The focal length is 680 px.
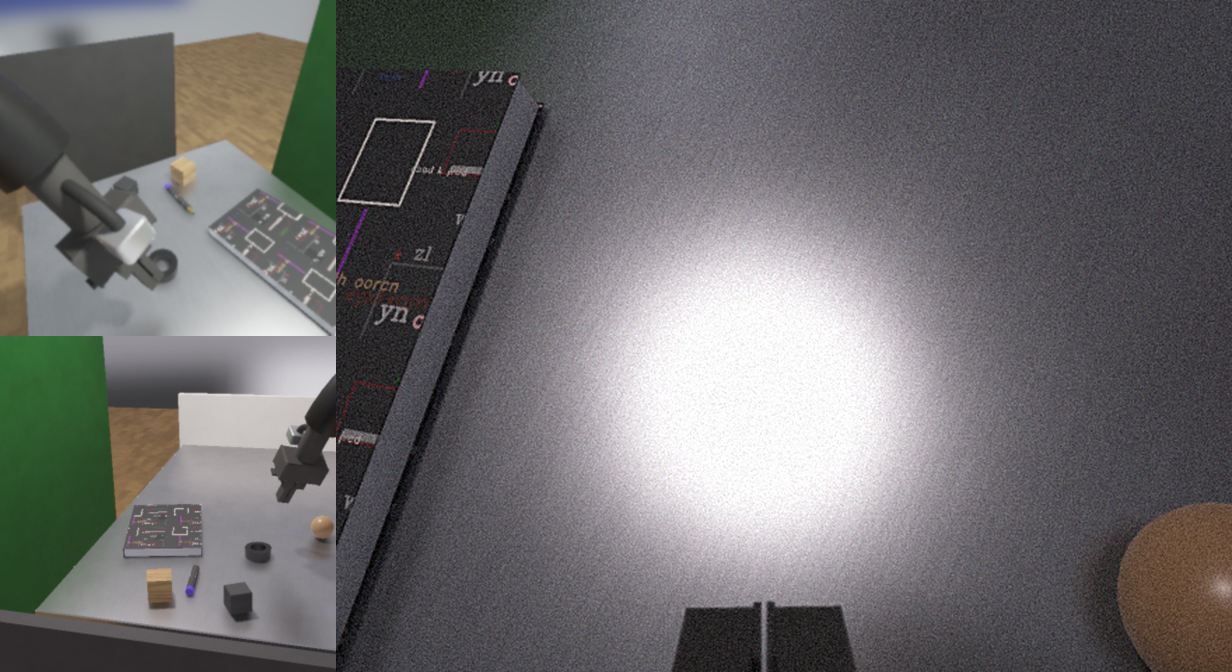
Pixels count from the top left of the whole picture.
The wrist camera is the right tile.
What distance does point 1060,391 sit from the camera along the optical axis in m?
0.213

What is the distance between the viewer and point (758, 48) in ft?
0.939

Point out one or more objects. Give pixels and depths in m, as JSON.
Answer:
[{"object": "ball", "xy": [1180, 589], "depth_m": 0.151}]

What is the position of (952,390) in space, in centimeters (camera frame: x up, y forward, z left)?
(-1.7, 22.0, -5.4)

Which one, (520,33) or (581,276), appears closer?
(581,276)

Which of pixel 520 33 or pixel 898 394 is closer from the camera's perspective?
pixel 898 394

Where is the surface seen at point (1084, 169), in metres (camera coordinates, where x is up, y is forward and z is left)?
(0.058, 0.237, -0.104)

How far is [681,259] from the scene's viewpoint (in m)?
0.257

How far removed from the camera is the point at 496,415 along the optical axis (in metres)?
0.250

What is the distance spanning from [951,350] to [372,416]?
0.200 metres

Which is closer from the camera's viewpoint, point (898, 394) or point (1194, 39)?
point (898, 394)

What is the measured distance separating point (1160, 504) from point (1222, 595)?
53 mm

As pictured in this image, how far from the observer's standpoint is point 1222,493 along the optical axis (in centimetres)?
19.4

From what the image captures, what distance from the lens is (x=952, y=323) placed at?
8.95 inches

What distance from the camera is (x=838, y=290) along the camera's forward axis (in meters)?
0.240

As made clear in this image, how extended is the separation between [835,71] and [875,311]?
105mm

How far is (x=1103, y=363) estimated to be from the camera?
213 millimetres

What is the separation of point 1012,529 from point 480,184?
231 mm
